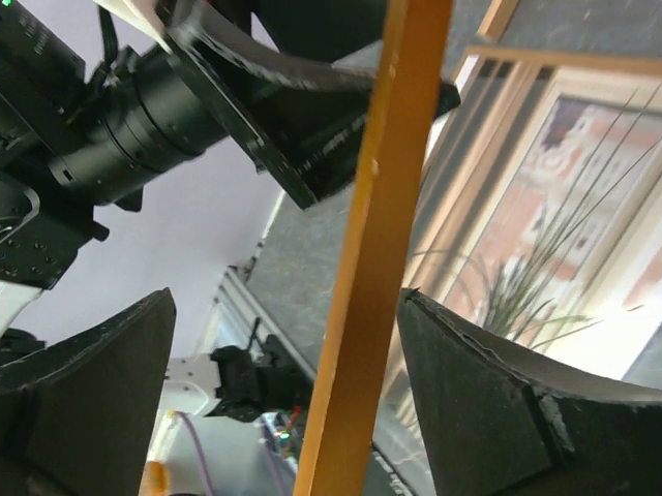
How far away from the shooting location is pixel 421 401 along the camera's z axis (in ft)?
0.42

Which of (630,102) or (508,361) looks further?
(630,102)

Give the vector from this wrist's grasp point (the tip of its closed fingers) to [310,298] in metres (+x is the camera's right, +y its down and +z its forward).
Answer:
(-0.016, 0.058, 0.521)

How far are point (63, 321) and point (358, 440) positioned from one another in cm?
75.1

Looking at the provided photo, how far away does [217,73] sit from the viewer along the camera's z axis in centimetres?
16.4

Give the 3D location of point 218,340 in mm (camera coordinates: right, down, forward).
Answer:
(-218, 179, 848)

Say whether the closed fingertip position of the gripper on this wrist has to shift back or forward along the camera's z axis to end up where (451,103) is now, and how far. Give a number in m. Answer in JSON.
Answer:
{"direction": "forward", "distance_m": 0.056}

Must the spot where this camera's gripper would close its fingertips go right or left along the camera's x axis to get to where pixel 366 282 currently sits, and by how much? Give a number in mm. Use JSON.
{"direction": "right", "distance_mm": 27}

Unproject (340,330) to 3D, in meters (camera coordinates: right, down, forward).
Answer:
(0.003, 0.027, 0.150)

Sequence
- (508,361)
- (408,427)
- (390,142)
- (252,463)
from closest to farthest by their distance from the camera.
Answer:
(508,361) < (390,142) < (408,427) < (252,463)

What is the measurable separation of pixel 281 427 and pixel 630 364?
1.478ft

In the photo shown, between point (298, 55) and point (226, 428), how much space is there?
681mm

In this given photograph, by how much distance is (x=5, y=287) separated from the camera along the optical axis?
0.890 feet

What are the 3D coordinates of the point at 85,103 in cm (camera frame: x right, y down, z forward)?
(-12.5, -7.3, 21.5)

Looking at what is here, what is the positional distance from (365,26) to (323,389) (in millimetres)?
210

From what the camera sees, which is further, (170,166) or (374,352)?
(170,166)

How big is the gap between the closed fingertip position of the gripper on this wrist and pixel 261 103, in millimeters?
83

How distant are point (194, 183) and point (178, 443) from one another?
54.1cm

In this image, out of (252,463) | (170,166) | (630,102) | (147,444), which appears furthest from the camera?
(252,463)

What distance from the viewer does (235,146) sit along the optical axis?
2.534ft

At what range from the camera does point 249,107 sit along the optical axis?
0.18 meters

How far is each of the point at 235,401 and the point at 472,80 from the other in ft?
1.54

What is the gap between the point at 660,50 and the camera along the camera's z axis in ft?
1.29

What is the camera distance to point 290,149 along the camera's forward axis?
19.7 cm

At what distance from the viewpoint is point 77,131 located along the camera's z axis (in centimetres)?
21.8

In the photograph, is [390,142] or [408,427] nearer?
[390,142]

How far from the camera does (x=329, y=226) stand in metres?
0.67
